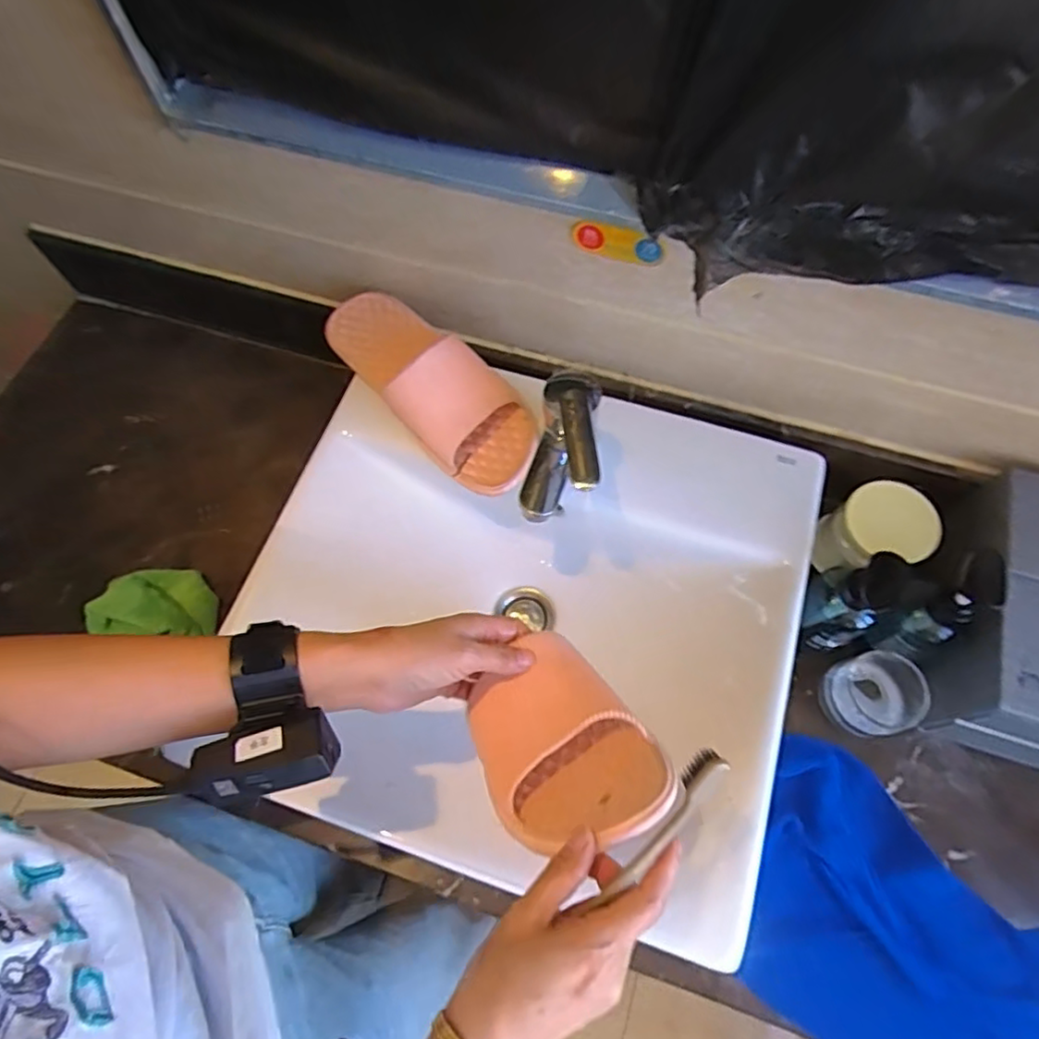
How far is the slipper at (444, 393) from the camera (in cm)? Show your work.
Opposite edges: (345, 301), (522, 478)
Real span parallel to the image plane ≈ 23.4 cm
Span in pixels = √((522 − 345)² + (478 − 301)²) = 250 px
Focal length ≈ 640 px
Depth = focal length × real span / span in pixels = 640 × 23.4 / 250 = 59.9 cm
